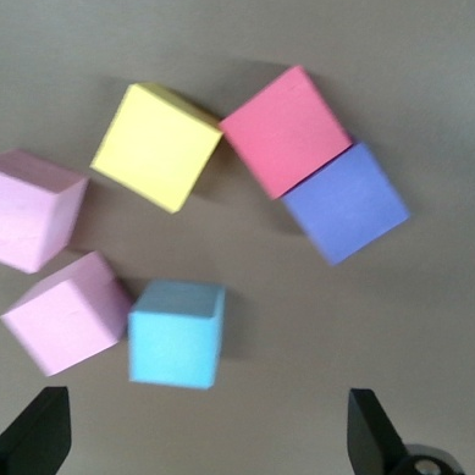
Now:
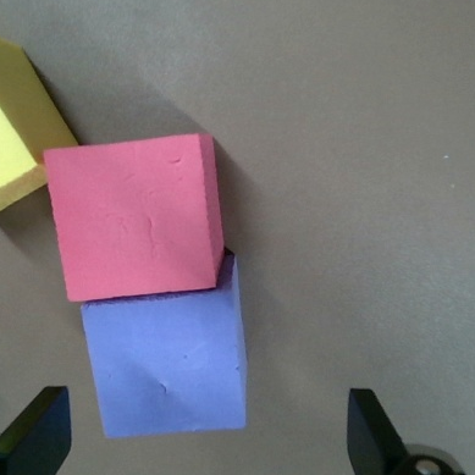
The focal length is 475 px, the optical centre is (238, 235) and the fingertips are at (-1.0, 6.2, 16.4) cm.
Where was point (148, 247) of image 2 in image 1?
[303, 143]
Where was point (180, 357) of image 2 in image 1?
[352, 195]
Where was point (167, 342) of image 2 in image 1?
[341, 191]
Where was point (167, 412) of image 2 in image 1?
[361, 231]
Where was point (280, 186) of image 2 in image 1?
[351, 70]
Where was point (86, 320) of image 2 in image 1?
[289, 203]
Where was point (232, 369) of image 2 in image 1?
[384, 186]
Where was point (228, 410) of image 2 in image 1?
[396, 211]
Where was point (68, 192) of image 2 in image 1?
[245, 138]
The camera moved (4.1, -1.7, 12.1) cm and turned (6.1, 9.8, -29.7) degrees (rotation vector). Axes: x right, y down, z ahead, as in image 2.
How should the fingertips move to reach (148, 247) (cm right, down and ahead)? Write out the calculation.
Same point in image 1: (303, 143)
Lens distortion: small
Corrected for the turn = (303, 143) rotated by (-6.1, -9.8, 29.7) degrees = (248, 216)
Shift in x = 248 - 148 = 100 px
Pixels from centre = 248 - 238 = 10 px
Depth = (focal length * move right - pixels from centre * move ahead) / shift = (475 * 4.1 - 10 * 12.1) / 100 = (1947.5 - 121) / 100 = 1826.5 / 100 = 18.3 cm
Right of the camera = (x - centre x) * depth / focal length = (148 - 238) * 18.3 / 475 = -3.5 cm
Down from the camera = (y - centre y) * depth / focal length = (247 - 235) * 18.3 / 475 = 0.5 cm
From the fingertips = (right, down, depth) - fingertips = (-3.5, 0.5, 18.3) - (-1.0, 6.2, 16.4) = (-2.5, -5.7, 1.9) cm
Is that point where the fingertips would close? no
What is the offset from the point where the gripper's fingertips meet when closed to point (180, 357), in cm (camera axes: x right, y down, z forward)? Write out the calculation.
Same point in image 1: (352, 195)
Lens distortion: small
Corrected for the turn = (352, 195) rotated by (-6.1, -9.8, 29.7) degrees = (264, 284)
Shift in x = 264 - 180 = 84 px
Pixels from centre = 264 - 238 = 26 px
Depth = (focal length * move right - pixels from centre * move ahead) / shift = (475 * 4.1 - 26 * 12.1) / 84 = (1947.5 - 314.6) / 84 = 1632.9 / 84 = 19.4 cm
Right of the camera = (x - centre x) * depth / focal length = (180 - 238) * 19.4 / 475 = -2.4 cm
Down from the camera = (y - centre y) * depth / focal length = (357 - 235) * 19.4 / 475 = 5.0 cm
From the fingertips = (right, down, depth) - fingertips = (-2.4, 5.0, 19.4) - (-1.0, 6.2, 16.4) = (-1.4, -1.2, 3.0) cm
Is that point where the fingertips would close? no
